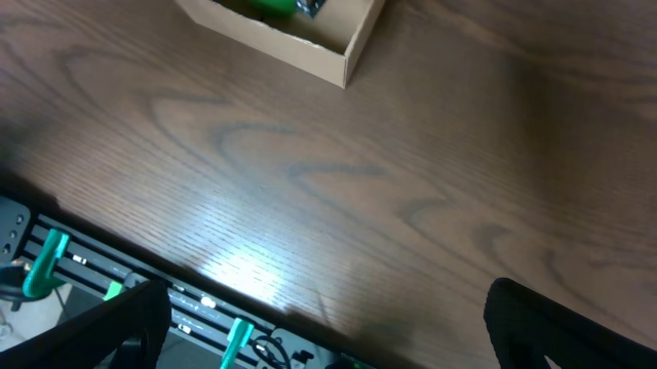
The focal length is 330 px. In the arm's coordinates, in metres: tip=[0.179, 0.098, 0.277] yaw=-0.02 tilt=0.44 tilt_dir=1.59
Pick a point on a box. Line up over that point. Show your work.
Box: at (343, 25)
Where the gripper would land: (331, 216)
Gap right in the image ~ 0.013 m
Gap up in the image ~ 0.218 m
Image right, in the arm's axes = (cos(yaw), sin(yaw)) = (cos(-0.02), sin(-0.02)) = (1.000, -0.020)
Image up, in the arm's axes = (-sin(yaw), cos(yaw)) = (0.020, 1.000)
Move = gap right * image right + gap up * image up = 0.013 * (1.000, -0.020) + 0.218 * (0.020, 1.000) = (0.017, 0.218) m
Target = tip + move = (0.179, 0.098) + (0.017, 0.218) = (0.196, 0.316) m
Distance to move = sqrt(0.017**2 + 0.218**2) = 0.219 m
Lined up to begin with (within 0.02 m)? 0.219 >= 0.02, so no
